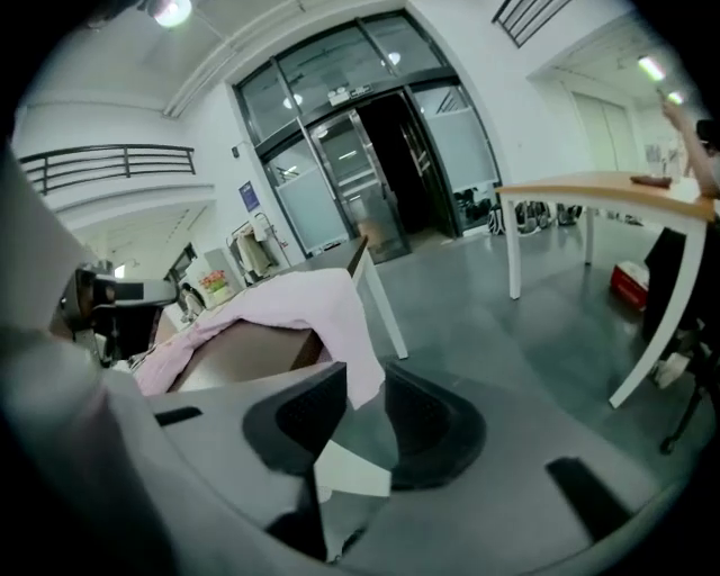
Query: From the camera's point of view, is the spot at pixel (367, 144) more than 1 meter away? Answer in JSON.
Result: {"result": true}
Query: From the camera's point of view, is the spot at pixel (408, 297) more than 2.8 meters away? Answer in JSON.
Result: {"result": false}
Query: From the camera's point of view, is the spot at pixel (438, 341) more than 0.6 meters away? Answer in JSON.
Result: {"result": true}
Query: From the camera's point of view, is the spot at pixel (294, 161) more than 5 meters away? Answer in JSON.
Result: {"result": false}
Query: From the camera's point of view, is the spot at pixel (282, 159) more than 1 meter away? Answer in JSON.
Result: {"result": true}
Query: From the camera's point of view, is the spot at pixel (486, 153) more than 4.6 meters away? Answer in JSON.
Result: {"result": false}
